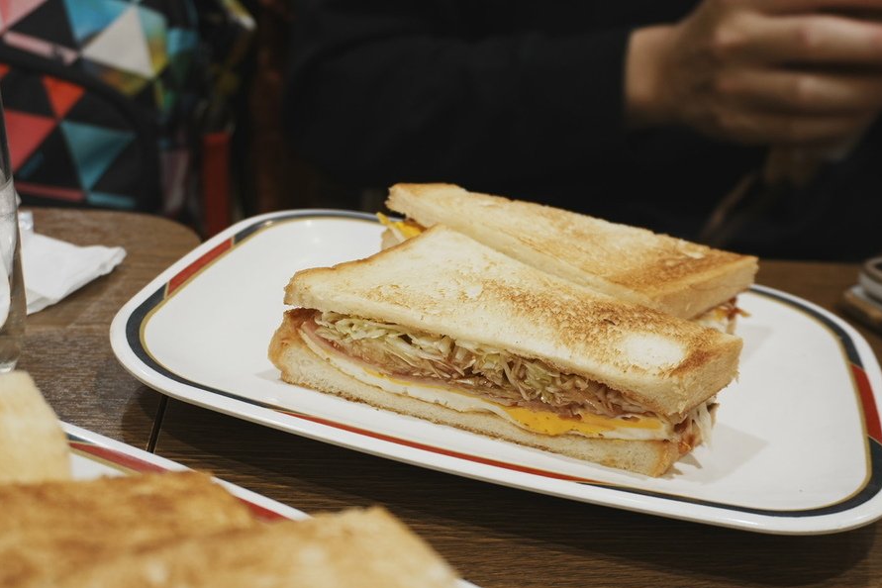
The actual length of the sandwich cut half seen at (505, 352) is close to 13 cm.
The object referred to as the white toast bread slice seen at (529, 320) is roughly 13 cm long.
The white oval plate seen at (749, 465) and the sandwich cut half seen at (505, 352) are 8 cm apart.
